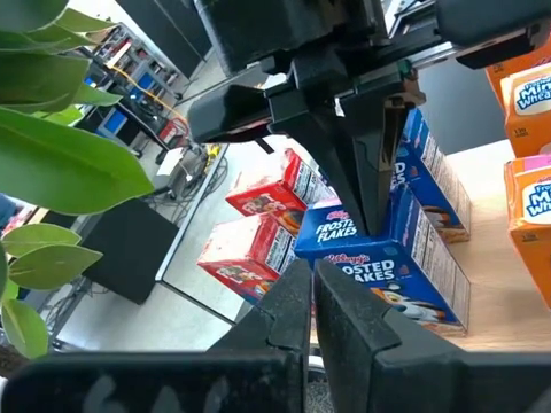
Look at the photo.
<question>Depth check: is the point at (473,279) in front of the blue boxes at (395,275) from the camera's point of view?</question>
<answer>No.</answer>
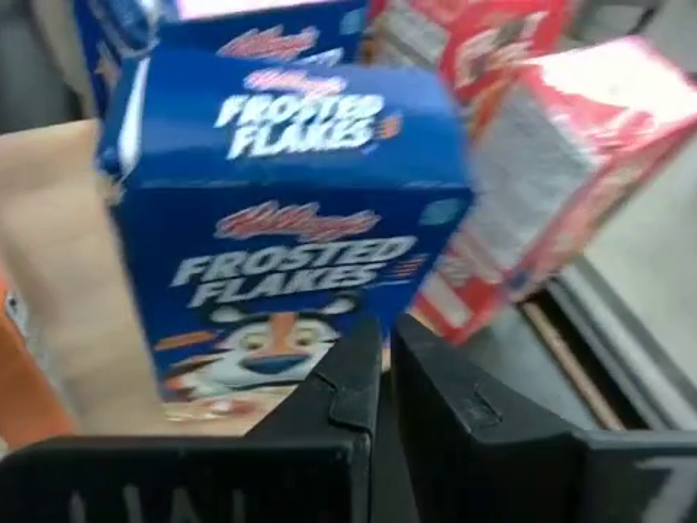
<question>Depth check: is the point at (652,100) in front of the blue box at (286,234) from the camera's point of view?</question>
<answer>No.</answer>
